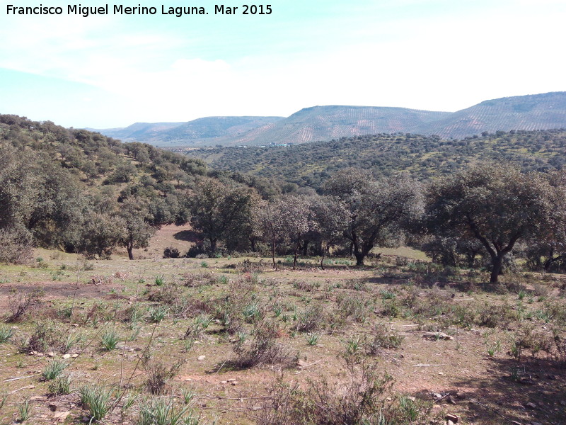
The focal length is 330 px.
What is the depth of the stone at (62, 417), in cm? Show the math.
Opposite edges: (52, 420), (70, 411)
Physical span ≈ 24.6 cm
Span in the image = √((70 − 52)² + (420 − 411)²) = 20 px
Distance = focal length × physical span ÷ span in the image = 330 × 24.6 ÷ 20 = 405.9 cm
